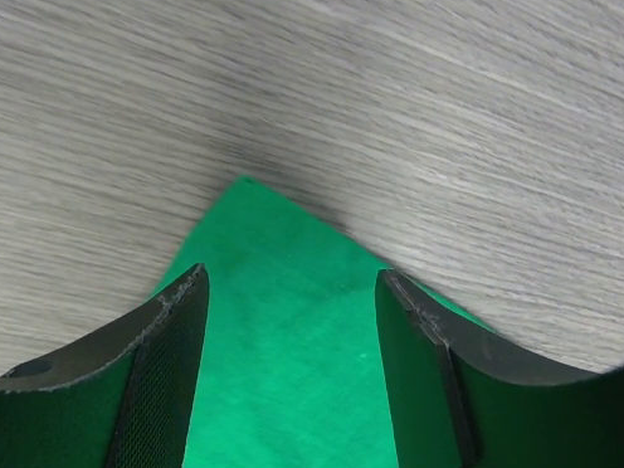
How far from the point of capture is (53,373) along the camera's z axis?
0.231 feet

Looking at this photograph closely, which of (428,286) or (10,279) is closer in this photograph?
(10,279)

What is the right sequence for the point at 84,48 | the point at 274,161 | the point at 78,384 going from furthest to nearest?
the point at 274,161
the point at 84,48
the point at 78,384

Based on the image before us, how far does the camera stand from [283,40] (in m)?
0.142

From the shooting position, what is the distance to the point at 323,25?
0.468ft

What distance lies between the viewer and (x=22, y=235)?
0.145 m

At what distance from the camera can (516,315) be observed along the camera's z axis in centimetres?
19.3

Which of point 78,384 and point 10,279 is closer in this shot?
point 78,384

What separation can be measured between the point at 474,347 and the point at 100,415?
60 millimetres

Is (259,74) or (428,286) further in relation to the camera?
(428,286)

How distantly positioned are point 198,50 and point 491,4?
9.1 cm

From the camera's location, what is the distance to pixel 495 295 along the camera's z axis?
188mm

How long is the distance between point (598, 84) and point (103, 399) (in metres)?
0.177

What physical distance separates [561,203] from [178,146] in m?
0.136

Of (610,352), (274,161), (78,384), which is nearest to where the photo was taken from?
(78,384)

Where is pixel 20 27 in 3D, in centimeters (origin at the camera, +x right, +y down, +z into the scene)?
(-7.7, -5.5, 12.7)

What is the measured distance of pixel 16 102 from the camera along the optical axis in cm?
13.3

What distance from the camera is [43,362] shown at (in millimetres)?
77

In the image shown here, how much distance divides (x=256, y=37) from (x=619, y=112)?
13.0 cm

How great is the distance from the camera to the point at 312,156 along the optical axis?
0.509ft

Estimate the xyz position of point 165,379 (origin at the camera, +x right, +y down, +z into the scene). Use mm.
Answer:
(-29, 29, 98)

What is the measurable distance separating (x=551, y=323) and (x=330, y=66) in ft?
0.443

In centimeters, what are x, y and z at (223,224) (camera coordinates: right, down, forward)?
(-2.8, -0.3, 15.6)
